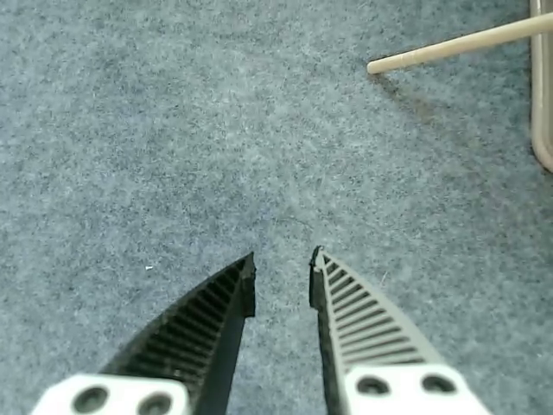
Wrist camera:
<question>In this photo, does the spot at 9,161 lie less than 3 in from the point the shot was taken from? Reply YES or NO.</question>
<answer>NO.</answer>
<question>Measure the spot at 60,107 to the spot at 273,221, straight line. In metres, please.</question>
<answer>Straight line: 0.13 m.</answer>
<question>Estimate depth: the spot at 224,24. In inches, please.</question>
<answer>Depth: 8 in.</answer>
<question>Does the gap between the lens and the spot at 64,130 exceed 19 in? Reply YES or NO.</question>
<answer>NO.</answer>
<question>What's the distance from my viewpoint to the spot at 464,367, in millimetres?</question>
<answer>144 mm from the camera.</answer>
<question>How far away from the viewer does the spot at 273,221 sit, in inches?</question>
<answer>Its depth is about 7 in.</answer>
